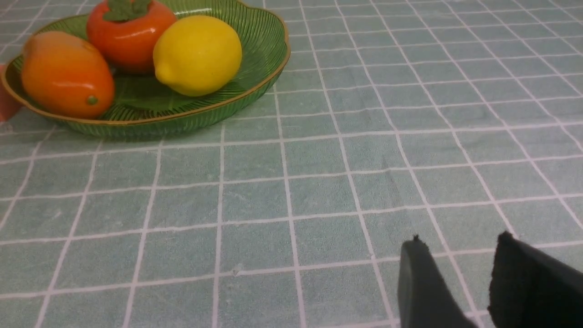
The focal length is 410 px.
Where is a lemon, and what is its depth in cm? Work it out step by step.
Location: (197, 49)
Edge pixels: (176, 91), (219, 19)
Span in the image = √((219 - 176)² + (91 - 19)²) = 84 px
True span ≈ 7.6 cm
Distance from the camera = focal length · true span / span in the image = 410 · 7.6 / 84 = 37.1 cm
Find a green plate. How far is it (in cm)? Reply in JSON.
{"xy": [142, 122], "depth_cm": 30.4}
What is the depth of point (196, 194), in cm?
29.8
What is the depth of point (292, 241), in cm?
26.7
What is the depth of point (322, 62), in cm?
44.2
